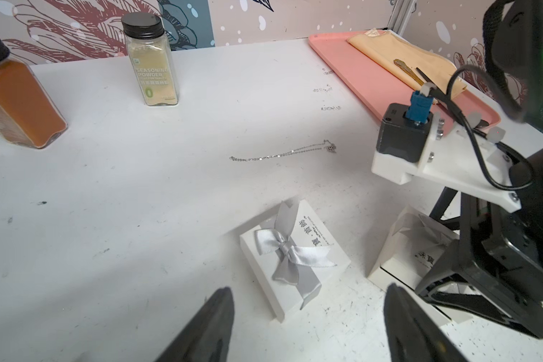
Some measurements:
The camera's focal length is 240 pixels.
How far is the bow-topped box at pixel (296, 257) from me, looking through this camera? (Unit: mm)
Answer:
Around 207 millimetres.
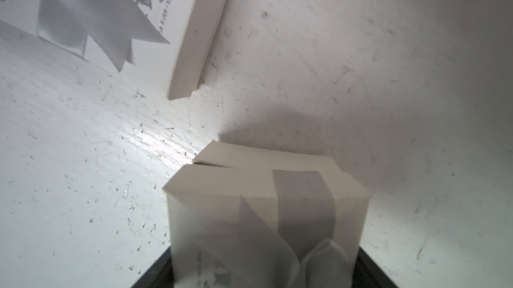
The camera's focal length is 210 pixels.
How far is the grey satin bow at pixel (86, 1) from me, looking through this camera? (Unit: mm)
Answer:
Around 74 millimetres.
